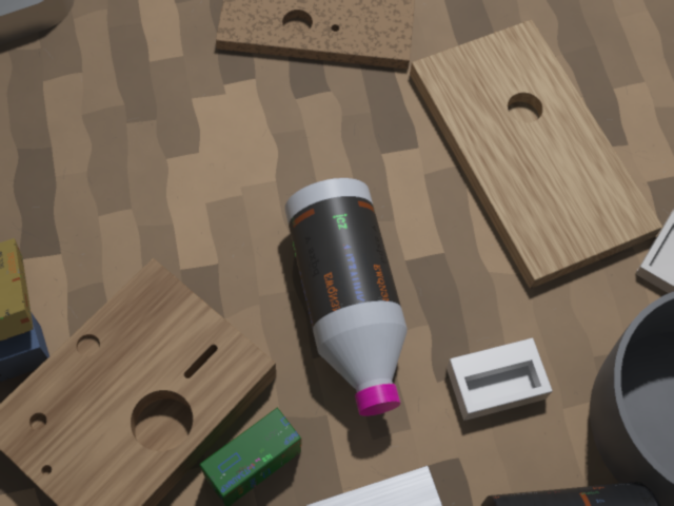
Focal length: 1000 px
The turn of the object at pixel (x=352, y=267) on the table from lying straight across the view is 77 deg.
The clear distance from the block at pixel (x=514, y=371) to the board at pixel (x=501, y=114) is 4.8 centimetres.
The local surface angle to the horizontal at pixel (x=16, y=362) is 90 deg.
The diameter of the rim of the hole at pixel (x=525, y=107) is 3.0 centimetres.
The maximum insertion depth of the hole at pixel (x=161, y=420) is 2.2 centimetres.
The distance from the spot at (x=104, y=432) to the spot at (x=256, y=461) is 10.7 centimetres.
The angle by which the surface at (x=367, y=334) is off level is 31 deg.
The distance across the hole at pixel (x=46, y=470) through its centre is 0.7 centimetres.
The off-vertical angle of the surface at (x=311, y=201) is 61 deg.
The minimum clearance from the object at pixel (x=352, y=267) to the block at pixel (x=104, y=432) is 3.1 centimetres.
